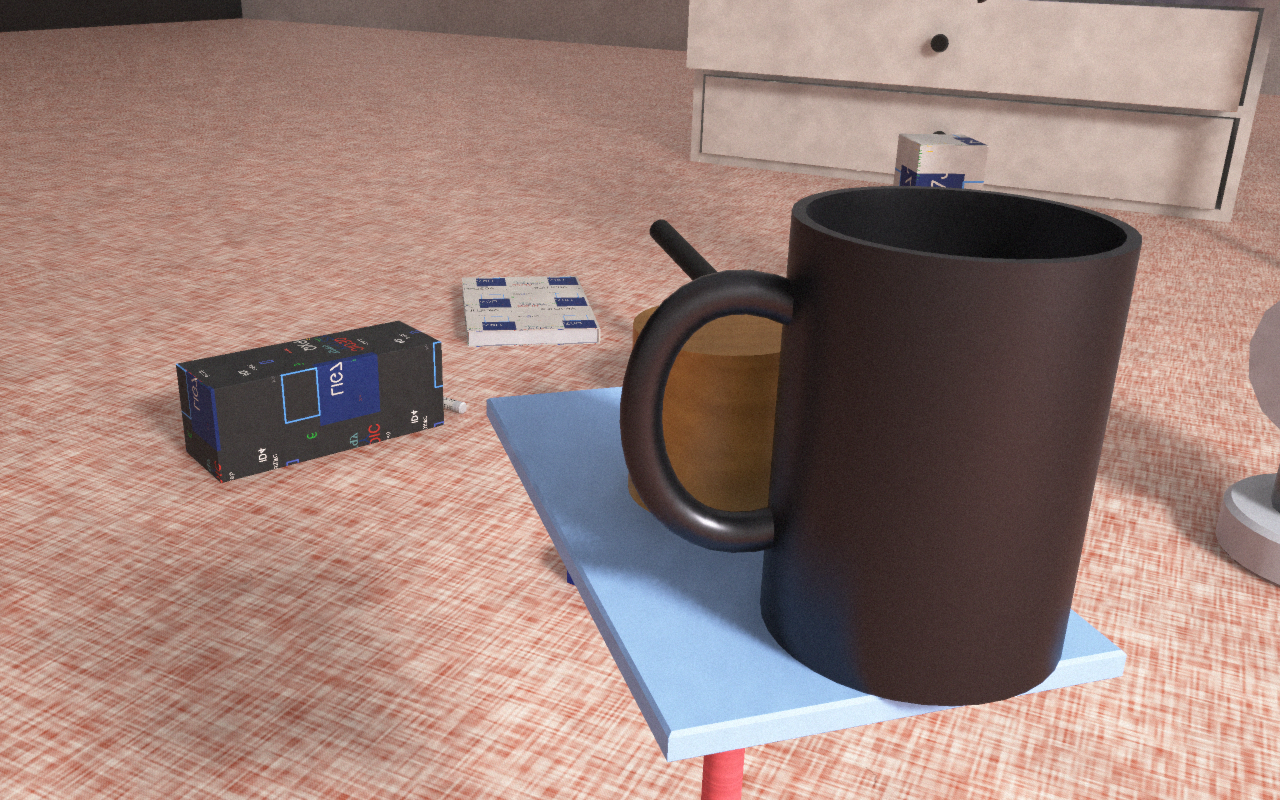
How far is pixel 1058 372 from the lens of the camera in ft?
0.755

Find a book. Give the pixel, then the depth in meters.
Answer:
(527, 312), 1.206 meters

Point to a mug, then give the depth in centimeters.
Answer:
[914, 431], 23.5 centimeters

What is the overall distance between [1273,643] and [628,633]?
1.880ft

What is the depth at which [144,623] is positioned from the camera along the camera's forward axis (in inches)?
26.65

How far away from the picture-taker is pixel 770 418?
32.2 centimetres

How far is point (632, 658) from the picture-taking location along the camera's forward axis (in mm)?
270

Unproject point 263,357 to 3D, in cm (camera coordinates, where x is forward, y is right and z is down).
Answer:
(88.9, -28.8, -3.3)

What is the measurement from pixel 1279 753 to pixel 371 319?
2.996 feet

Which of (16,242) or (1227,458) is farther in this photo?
(16,242)

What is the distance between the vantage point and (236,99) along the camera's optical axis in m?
2.745

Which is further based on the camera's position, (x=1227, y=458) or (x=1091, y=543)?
(x=1227, y=458)

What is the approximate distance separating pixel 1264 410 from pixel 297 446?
26.77 inches

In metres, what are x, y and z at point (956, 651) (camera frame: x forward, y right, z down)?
(0.251, 0.068, 0.054)

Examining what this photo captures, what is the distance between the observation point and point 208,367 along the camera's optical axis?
0.865m

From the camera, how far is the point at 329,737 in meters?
0.587

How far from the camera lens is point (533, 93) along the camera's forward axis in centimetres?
303.1

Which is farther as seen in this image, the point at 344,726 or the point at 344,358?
the point at 344,358

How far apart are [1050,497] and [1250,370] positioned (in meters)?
0.610
